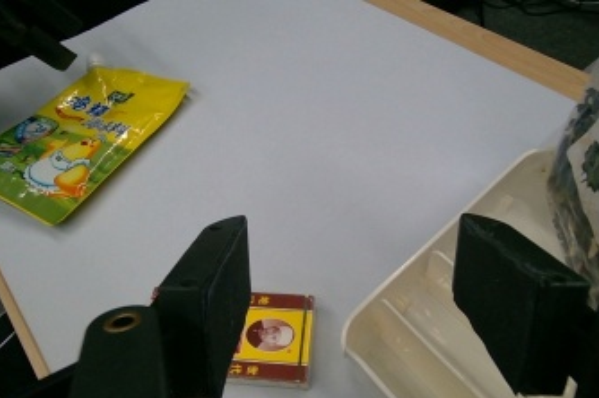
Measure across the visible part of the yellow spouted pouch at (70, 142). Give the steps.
True size: about 19.6 cm
Endpoints: (2, 198), (153, 77)
Size in the image = sqrt((153 - 2)^2 + (198 - 77)^2) = 193 px
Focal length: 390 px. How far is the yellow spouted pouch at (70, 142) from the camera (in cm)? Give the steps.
Depth = focal length * true size / size in the image = 390 * 19.6 / 193 = 39.6 cm
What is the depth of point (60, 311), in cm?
30.7
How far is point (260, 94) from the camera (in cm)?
42.9
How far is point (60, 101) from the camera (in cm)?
42.9
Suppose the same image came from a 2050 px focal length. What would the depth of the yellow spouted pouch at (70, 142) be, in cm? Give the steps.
Depth = focal length * true size / size in the image = 2050 * 19.6 / 193 = 208.2 cm
